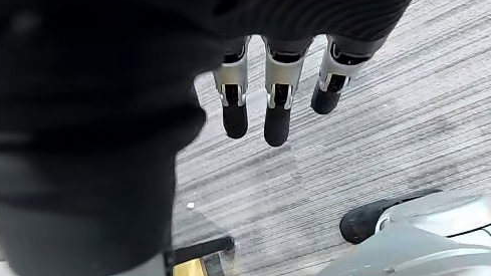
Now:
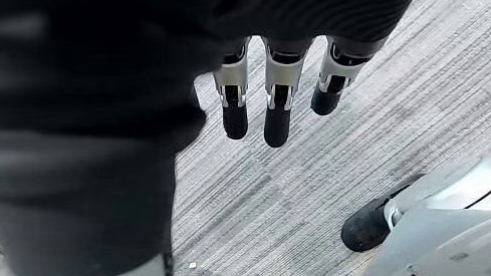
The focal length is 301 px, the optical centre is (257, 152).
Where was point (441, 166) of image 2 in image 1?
[460, 188]
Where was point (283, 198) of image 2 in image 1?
[296, 171]
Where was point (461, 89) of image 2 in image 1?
out of view
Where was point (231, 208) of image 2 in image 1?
[243, 164]
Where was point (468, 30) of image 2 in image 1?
out of view
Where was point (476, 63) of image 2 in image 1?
out of view
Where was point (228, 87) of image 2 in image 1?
on the gripper
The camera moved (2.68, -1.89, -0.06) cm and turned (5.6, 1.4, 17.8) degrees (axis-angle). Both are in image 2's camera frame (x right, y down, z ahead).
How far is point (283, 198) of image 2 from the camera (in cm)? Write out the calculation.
In image 1: (296, 171)
Lens distortion: small
With the camera's turn undone = (296, 171) rotated by (-5.6, -1.4, -17.8) degrees = (297, 188)
Disparity in x = 297 - 283 = 14 px
Pixels from centre = 297 - 257 = 40 px
Depth = (focal length × move right - pixels from centre × move ahead) / disparity = (301 × 2.68 - 40 × (-0.06)) / 14 = (806.68 - (-2.4)) / 14 = 809.08 / 14 = 57.8 cm
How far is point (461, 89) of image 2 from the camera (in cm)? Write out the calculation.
In image 1: out of view, so can't triangulate
Depth ≈ 49.0 cm
